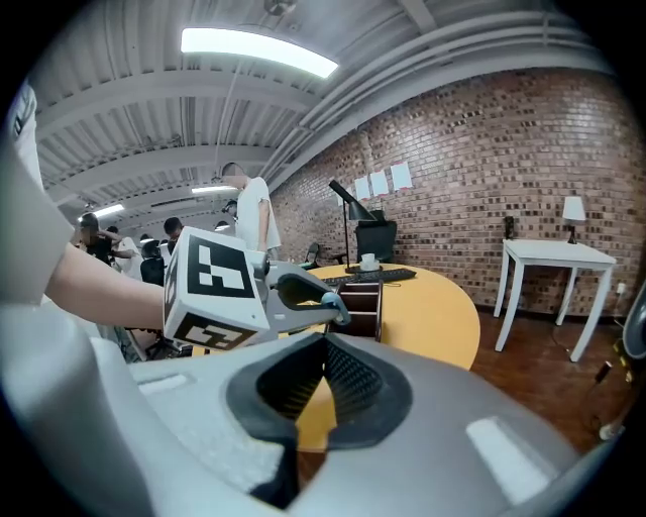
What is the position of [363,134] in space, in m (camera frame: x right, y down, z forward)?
(0.518, -1.624, 1.705)

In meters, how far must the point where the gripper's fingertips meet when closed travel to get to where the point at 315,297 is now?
0.128

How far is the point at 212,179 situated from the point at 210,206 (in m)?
2.088

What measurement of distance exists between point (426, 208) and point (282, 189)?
3.245m

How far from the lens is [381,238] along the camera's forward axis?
1.544 metres

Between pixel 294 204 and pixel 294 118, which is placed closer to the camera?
pixel 294 118

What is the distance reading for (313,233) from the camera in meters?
3.017

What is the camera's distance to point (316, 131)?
1.955m

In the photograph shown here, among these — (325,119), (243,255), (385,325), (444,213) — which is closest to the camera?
(243,255)

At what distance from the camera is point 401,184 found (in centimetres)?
156.8

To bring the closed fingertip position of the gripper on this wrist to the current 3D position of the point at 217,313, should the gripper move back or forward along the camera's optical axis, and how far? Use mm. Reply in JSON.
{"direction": "back", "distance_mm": 24}

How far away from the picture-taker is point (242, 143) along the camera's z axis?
2.371m

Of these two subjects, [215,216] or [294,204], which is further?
[215,216]

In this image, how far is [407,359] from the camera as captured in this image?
69 mm

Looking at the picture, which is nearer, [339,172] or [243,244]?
[243,244]

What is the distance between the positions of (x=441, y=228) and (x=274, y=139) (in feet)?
10.550

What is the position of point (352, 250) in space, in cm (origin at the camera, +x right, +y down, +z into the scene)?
(43.3, -7.6, 237.7)

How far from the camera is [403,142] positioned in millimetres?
1393

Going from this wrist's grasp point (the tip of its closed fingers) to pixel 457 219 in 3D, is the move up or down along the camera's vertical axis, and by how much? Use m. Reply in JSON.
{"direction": "up", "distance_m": 0.410}

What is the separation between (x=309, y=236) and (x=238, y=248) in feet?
9.979

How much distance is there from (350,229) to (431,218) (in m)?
1.160

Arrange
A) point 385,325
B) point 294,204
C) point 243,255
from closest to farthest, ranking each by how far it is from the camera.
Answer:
point 243,255 → point 385,325 → point 294,204

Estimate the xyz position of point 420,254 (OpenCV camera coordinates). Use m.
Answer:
(1.098, -0.009, 1.598)

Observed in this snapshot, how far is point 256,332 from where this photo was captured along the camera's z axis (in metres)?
0.102

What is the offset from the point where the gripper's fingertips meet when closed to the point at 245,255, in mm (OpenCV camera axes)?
(-67, -53, 27)

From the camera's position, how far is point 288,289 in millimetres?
210

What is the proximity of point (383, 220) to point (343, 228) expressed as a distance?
94.2cm
